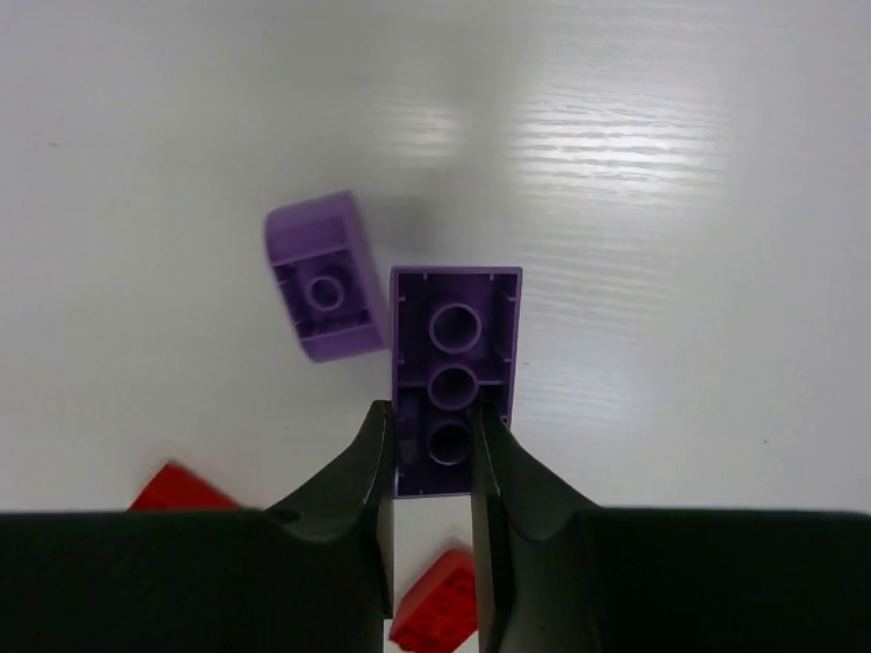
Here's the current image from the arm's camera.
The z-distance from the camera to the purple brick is 5 inches.
